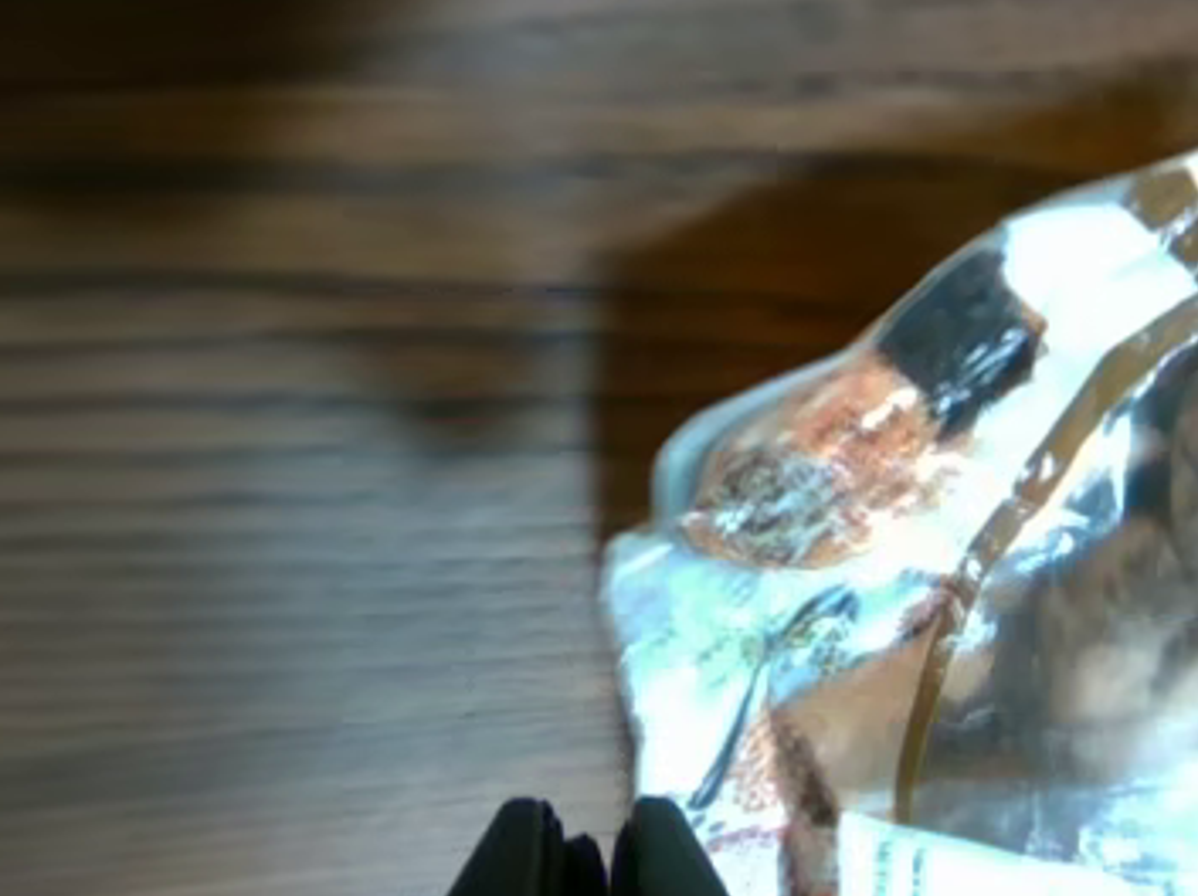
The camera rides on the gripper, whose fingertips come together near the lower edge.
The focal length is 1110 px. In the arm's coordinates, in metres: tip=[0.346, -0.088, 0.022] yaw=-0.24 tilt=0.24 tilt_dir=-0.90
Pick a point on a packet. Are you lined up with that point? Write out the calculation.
Packet: at (1128, 588)
Going straight down, the gripper lands at: (501, 609)
Gap right in the image ≈ 0.068 m
Gap up in the image ≈ 0.002 m
Image right, in the arm's axes = (cos(yaw), sin(yaw)) = (cos(-0.24), sin(-0.24)) = (0.971, -0.238)
Image up, in the arm's axes = (-sin(yaw), cos(yaw)) = (0.238, 0.971)
Move = gap right × image right + gap up × image up = 0.068 × (0.971, -0.238) + 0.002 × (0.238, 0.971) = (0.067, -0.014) m
Target = tip + move = (0.346, -0.088) + (0.067, -0.014) = (0.413, -0.102) m
Length of the move = √(0.067² + (-0.014)²) = 0.068 m
Lined up (within 0.02 m)? 0.068 ≥ 0.02, so no
